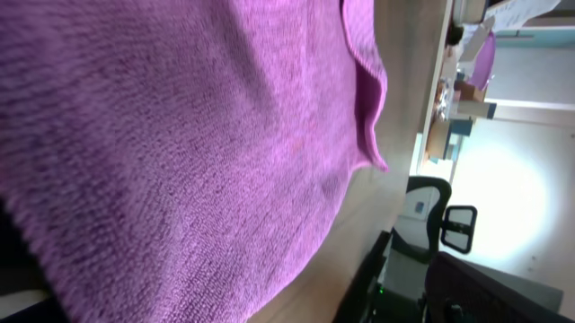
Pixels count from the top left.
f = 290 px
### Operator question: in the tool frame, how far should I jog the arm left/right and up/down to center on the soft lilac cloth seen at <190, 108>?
0.032 m left, 0.046 m up

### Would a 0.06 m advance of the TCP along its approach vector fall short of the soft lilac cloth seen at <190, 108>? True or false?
false

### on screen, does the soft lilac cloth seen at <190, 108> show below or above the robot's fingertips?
above

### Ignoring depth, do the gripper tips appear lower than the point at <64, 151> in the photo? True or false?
true

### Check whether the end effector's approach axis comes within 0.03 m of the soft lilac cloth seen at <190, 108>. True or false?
false

